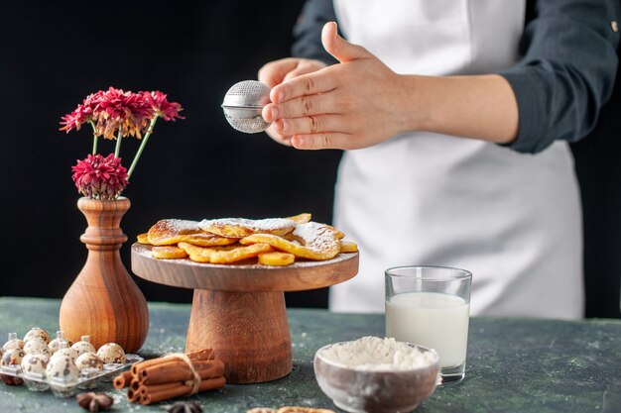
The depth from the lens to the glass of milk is 1.2 m.
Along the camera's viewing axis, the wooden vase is 1.3 m out.
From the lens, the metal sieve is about 1.3 m away.
